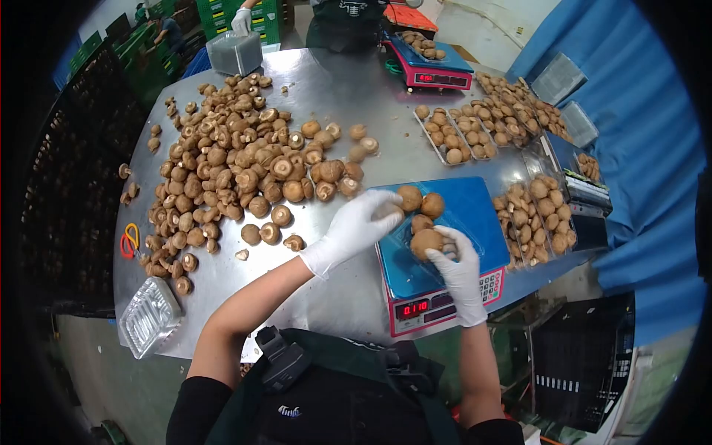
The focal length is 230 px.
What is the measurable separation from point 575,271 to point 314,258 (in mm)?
1415

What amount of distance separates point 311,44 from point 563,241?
3.658ft

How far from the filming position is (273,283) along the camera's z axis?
0.283 meters

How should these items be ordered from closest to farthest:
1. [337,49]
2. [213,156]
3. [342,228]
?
[342,228] < [213,156] < [337,49]

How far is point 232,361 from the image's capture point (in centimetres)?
21.8

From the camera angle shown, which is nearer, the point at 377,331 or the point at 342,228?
the point at 342,228

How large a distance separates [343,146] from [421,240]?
37.9 cm

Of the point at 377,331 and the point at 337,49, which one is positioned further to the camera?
the point at 337,49

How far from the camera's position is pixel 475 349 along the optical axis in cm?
30.4

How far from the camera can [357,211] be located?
31.8 centimetres

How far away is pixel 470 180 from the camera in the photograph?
1.594ft

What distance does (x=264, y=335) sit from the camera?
0.813 ft

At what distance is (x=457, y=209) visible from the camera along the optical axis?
45.2 cm

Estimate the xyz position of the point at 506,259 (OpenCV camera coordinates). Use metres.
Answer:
(0.316, 0.081, 0.442)

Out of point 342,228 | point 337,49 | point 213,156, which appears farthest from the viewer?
point 337,49

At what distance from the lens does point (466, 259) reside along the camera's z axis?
323 millimetres

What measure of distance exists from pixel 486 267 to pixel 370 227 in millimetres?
288

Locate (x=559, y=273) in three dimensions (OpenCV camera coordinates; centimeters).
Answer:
(65.7, 16.9, 55.5)

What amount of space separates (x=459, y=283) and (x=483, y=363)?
6.02 inches

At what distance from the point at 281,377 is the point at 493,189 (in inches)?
26.85

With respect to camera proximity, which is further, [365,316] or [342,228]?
[365,316]

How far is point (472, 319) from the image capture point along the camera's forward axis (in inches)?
12.12

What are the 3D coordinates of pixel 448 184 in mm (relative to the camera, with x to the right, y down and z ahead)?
(180, -86, 471)
